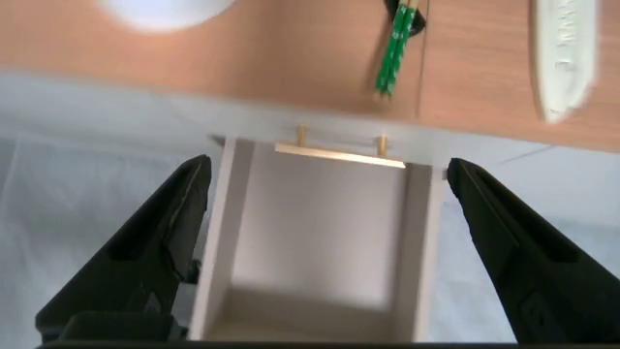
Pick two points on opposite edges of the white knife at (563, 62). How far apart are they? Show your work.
Actual size ≈ 4.8 cm
Opposite edges: (531, 62), (596, 62)
Size in pixels = 596 - 531 = 65 px
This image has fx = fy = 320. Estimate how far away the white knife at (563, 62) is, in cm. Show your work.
Depth = focal length * actual size / size in pixels = 320 * 4.8 / 65 = 23.6 cm
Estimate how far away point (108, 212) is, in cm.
101.5
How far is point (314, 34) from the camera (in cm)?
24.5
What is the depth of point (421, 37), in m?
0.24
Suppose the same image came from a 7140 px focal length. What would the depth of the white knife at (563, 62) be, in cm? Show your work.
Depth = focal length * actual size / size in pixels = 7140 * 4.8 / 65 = 527.3 cm
